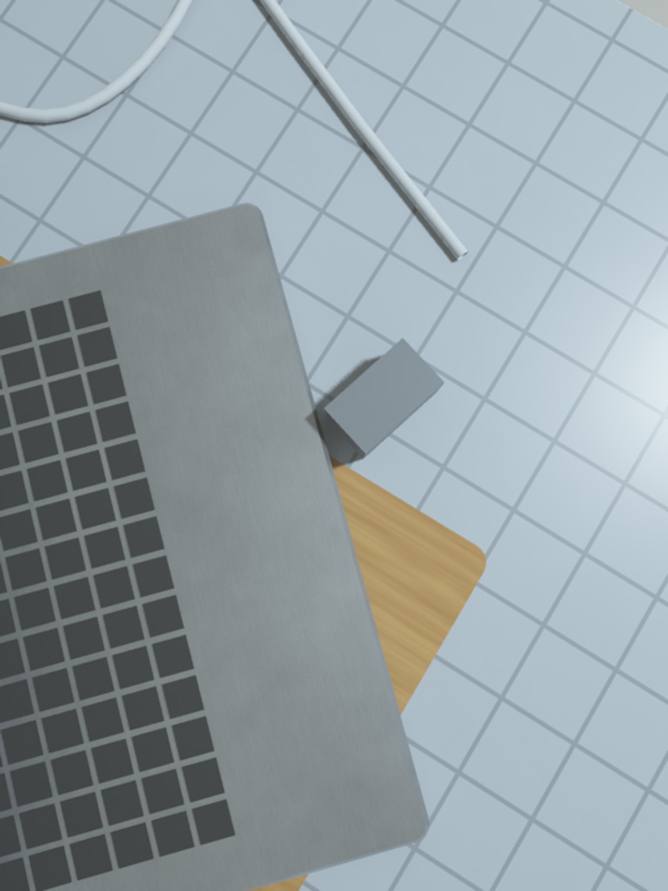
What is the Euclidean distance between the block at pixel [383, 398] and the point at [99, 723]?

0.198 meters

How far into the scene is the block at pixel [383, 398], counting from the camera?

0.337 meters

From the point at [116, 416], how far is the point at [126, 860]?

0.202 meters

